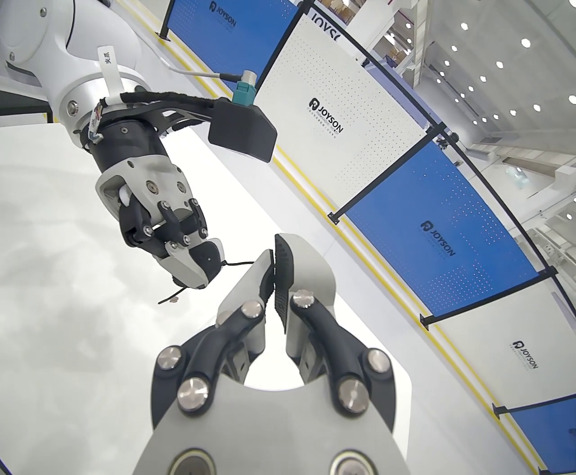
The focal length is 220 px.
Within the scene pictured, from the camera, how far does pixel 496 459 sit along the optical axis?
1690 millimetres

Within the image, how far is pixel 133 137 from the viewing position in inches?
6.78

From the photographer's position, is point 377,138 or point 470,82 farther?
point 470,82

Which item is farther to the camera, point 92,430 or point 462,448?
point 462,448

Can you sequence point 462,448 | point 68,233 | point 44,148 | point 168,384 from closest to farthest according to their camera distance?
point 168,384 → point 68,233 → point 44,148 → point 462,448

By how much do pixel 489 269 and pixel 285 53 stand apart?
8.201 ft

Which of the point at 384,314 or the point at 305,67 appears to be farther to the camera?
the point at 384,314

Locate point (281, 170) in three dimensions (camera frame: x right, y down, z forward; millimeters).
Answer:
(16, -622, 1995)

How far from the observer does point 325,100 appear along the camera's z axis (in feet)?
5.615

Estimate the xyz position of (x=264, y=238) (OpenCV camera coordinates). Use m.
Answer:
(-0.037, 0.001, 0.549)

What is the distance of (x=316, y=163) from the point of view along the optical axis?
6.407 ft

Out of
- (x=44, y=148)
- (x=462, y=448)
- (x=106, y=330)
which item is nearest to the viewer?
(x=106, y=330)

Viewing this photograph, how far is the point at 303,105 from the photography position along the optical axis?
1805 mm

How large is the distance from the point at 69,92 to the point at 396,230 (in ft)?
6.963

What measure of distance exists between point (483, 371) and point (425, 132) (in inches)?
95.54

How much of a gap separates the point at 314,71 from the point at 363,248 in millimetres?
1578

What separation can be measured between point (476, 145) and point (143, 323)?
5.820 metres

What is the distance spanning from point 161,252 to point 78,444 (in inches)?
9.16

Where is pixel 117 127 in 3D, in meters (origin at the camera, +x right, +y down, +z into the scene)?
(-0.127, -0.088, 0.166)

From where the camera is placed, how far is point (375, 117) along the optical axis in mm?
1601

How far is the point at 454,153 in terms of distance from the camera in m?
1.505

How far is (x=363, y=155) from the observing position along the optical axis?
1.746 m

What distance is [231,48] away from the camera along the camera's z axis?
188.9 cm
